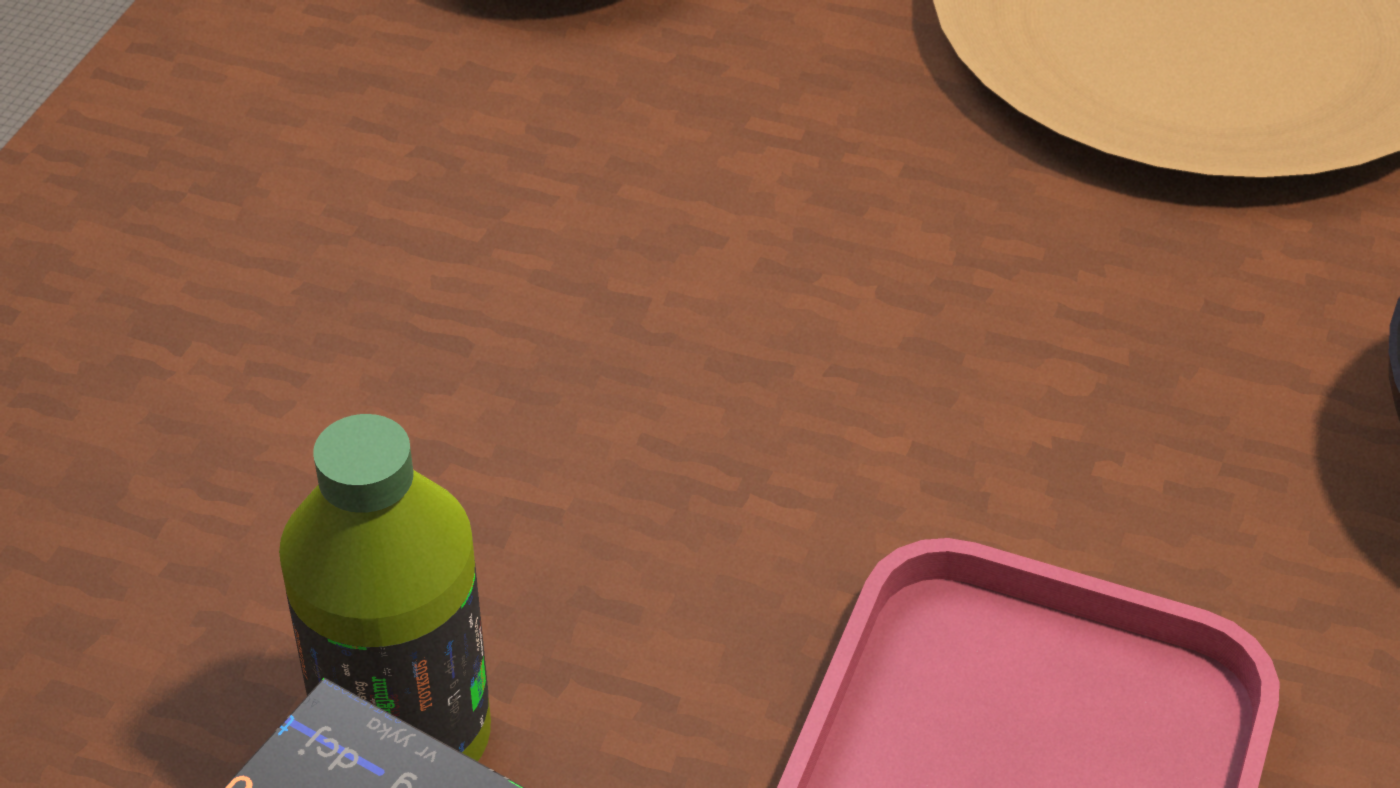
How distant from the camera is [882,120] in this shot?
1037 millimetres

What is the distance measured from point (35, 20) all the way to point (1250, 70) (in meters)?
1.582

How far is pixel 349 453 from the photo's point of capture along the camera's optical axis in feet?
2.257

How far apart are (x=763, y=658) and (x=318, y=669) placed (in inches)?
6.85

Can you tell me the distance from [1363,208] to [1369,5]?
147 mm

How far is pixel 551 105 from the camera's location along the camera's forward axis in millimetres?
1043

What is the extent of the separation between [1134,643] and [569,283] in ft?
0.963

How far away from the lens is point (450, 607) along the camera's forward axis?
71.7 centimetres

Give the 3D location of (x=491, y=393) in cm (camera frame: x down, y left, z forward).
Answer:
(0.0, 8.6, 91.3)

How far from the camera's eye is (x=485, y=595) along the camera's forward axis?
0.839 metres

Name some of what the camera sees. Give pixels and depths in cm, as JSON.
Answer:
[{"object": "bottle", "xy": [388, 585], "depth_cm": 69.9}]

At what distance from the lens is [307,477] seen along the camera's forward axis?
88.0 cm

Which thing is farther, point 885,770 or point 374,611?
point 885,770

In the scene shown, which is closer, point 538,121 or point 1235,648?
point 1235,648

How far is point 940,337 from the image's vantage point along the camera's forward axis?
938mm

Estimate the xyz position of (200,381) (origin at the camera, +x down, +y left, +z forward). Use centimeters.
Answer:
(-0.5, 20.7, 91.6)

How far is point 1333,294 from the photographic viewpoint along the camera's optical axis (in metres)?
0.958

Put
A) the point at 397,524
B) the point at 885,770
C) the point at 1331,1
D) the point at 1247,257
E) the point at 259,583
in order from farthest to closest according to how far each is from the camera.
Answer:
1. the point at 1331,1
2. the point at 1247,257
3. the point at 259,583
4. the point at 885,770
5. the point at 397,524
